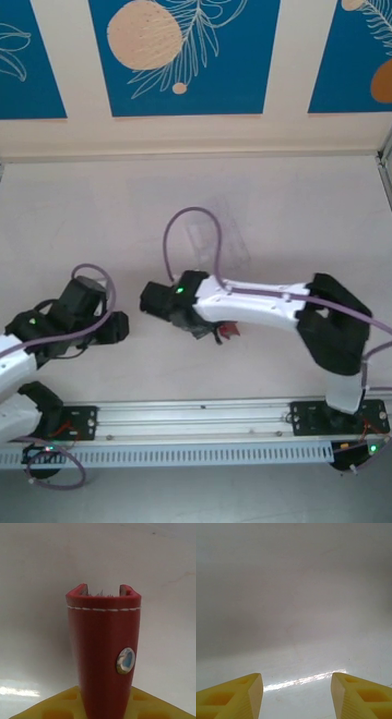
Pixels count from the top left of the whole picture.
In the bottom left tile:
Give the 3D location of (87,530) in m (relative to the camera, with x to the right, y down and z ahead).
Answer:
(-0.007, -0.060, 0.145)

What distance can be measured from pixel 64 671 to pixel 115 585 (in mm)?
73

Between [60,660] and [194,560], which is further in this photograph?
[194,560]

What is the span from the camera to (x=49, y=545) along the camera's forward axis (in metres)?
0.136

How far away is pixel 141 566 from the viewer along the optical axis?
167 millimetres

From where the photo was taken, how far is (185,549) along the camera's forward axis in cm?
18.2

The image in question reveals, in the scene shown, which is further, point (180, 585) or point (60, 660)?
point (180, 585)

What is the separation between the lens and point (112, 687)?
0.188ft

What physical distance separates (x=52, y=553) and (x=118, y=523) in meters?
0.053

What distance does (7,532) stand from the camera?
126 mm

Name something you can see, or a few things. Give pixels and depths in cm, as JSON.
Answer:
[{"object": "red card holder", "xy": [103, 655], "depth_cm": 5.5}]

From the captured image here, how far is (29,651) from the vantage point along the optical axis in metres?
0.143

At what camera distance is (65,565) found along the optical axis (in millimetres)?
143

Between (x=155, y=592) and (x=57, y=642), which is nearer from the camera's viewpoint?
(x=57, y=642)

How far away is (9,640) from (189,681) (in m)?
0.174

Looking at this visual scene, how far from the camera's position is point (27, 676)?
0.476 feet

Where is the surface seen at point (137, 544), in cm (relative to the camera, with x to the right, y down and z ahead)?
(3.0, -5.7, 16.2)

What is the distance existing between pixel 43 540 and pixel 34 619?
0.050 m
